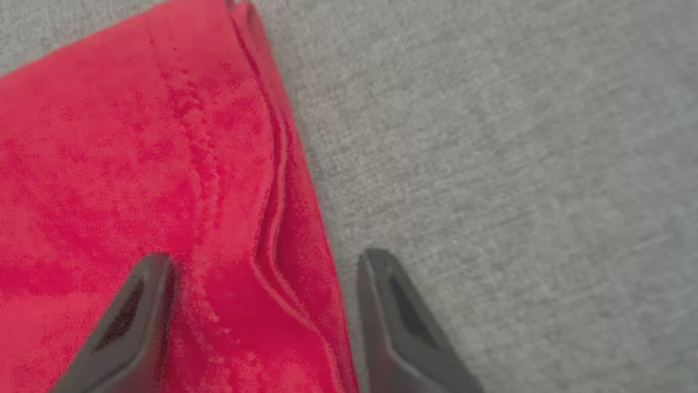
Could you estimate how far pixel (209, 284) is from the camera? 9.2 centimeters.
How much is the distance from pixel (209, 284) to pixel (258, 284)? 0.9 centimeters.
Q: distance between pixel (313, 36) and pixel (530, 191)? 5.0 centimeters.
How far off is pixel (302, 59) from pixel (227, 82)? 1.6 centimeters.
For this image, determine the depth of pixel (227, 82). 10.4 centimeters.
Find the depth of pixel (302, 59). 11.1 centimeters.
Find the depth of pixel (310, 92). 10.7 centimeters.
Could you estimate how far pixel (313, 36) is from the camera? 11.2 centimeters.
